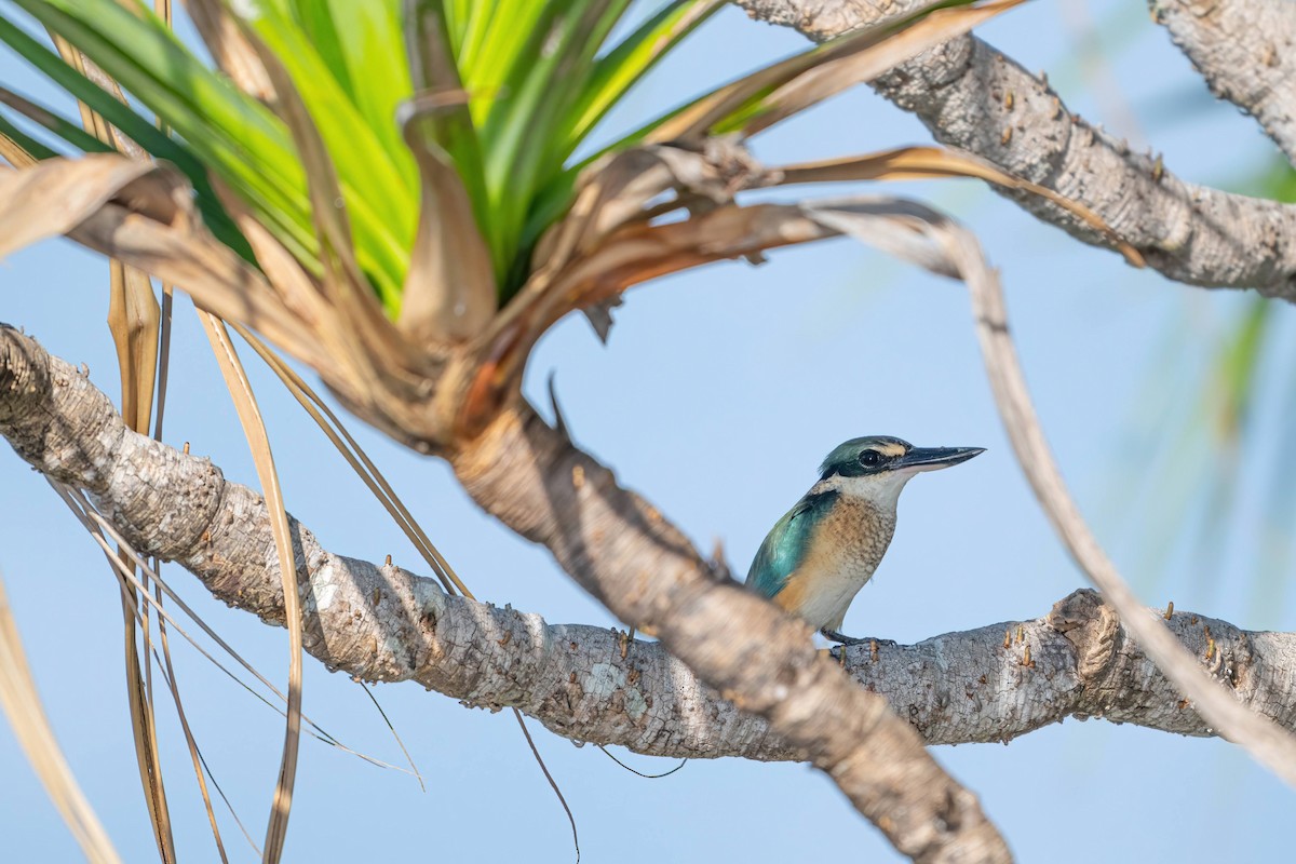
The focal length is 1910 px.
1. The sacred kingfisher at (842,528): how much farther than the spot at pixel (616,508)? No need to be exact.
40 centimeters
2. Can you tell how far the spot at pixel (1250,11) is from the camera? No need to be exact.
75 centimeters
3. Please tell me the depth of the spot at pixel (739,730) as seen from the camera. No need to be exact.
70 centimeters
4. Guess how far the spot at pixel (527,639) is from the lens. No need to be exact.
67 centimeters
